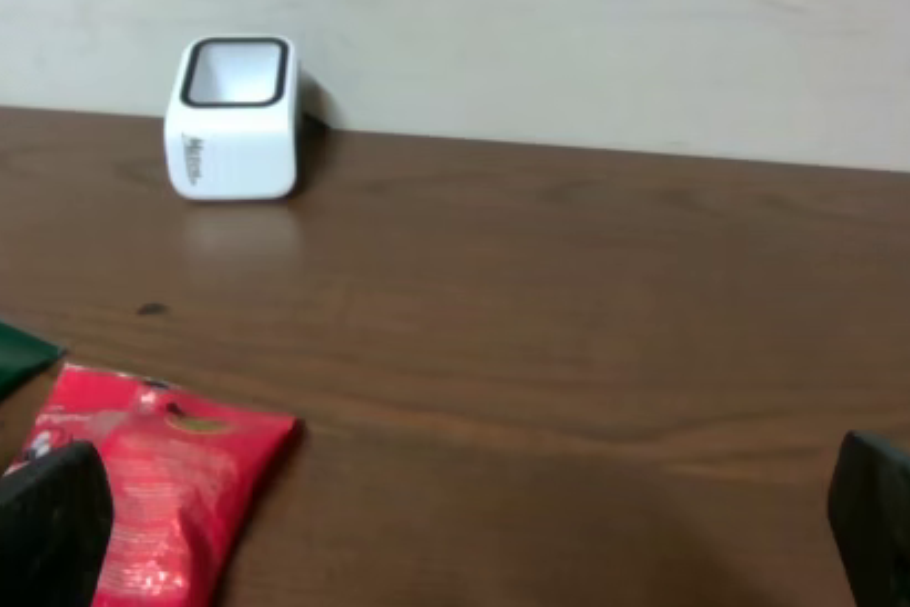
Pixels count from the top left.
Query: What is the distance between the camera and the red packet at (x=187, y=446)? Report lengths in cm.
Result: The depth of the red packet at (x=187, y=446) is 27.1 cm.
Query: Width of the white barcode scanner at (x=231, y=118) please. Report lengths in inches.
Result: The real-world width of the white barcode scanner at (x=231, y=118) is close to 3.4 in.
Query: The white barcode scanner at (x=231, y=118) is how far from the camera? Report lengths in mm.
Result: The estimated depth of the white barcode scanner at (x=231, y=118) from the camera is 478 mm.
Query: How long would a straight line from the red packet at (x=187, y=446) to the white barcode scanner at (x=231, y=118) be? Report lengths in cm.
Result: The actual distance between the red packet at (x=187, y=446) and the white barcode scanner at (x=231, y=118) is close to 26.6 cm.
